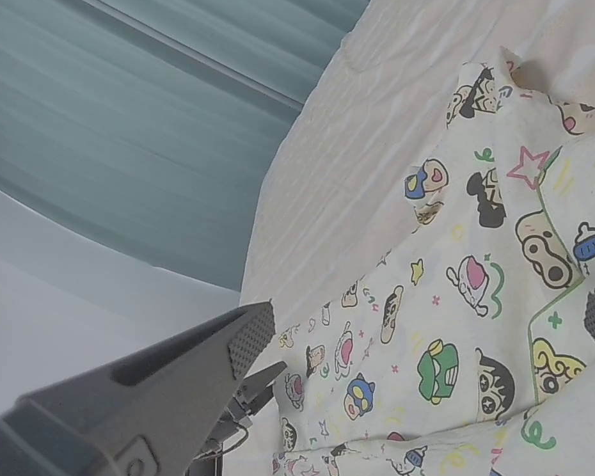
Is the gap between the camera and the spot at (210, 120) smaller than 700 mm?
no
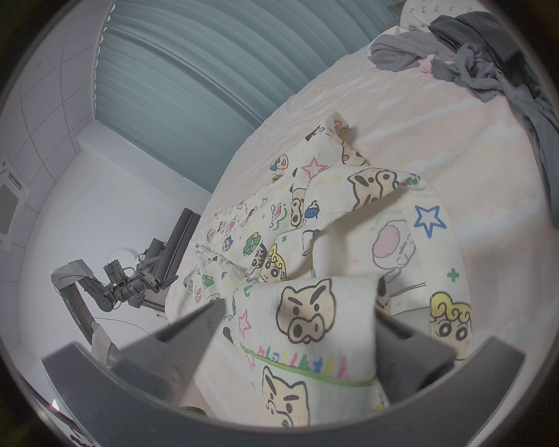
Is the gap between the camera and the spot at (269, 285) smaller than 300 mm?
yes
